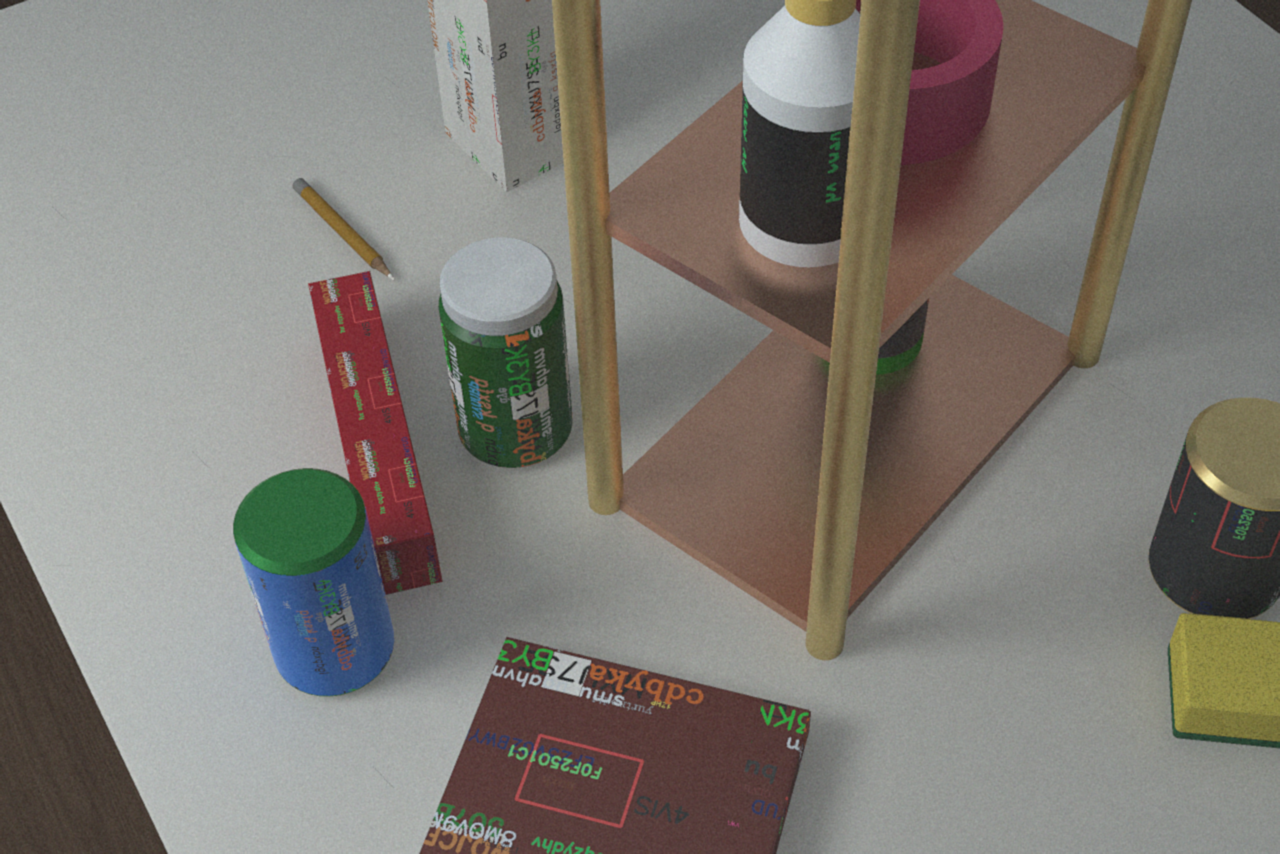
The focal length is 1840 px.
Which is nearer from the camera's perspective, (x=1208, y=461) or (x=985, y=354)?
(x=1208, y=461)

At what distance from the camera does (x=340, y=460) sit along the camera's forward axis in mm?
1090

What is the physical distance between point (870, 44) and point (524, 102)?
21.32 inches

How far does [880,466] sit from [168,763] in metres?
0.43

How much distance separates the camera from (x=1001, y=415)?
1.09 metres

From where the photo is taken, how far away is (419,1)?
53.70 inches

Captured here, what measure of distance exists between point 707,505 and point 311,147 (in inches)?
16.32

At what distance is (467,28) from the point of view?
1.15 meters

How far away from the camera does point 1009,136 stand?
913 millimetres

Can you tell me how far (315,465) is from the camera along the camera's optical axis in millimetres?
1088

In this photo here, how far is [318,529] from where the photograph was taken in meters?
0.91

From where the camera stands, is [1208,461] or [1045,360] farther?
[1045,360]

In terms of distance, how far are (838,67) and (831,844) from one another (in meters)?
0.39

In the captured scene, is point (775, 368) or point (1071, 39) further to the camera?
point (775, 368)

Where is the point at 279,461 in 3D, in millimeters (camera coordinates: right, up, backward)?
(-214, -20, -1091)

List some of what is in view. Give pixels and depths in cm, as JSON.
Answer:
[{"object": "pen", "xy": [341, 227], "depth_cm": 120.1}, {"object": "can", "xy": [1223, 513], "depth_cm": 93.5}]

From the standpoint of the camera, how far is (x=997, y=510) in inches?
41.58

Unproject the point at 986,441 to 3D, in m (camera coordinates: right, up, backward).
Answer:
(0.203, -0.008, -1.076)
